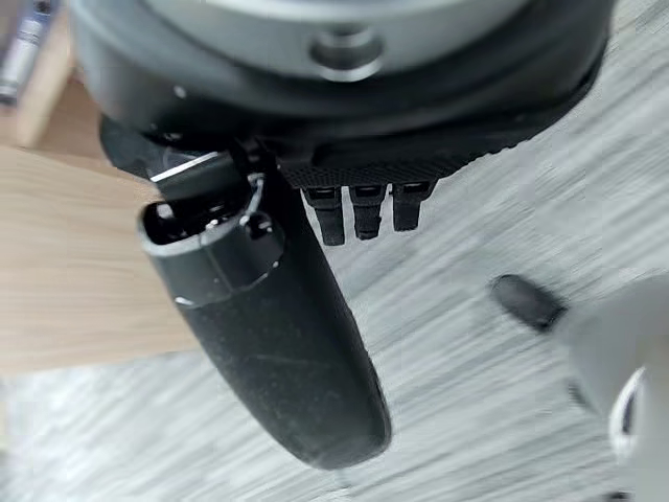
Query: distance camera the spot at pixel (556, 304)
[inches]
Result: 20.4 inches
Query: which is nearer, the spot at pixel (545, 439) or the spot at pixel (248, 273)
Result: The spot at pixel (248, 273)
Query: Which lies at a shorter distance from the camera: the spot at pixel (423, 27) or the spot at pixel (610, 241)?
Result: The spot at pixel (423, 27)
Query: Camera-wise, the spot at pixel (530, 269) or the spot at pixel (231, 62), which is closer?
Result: The spot at pixel (231, 62)
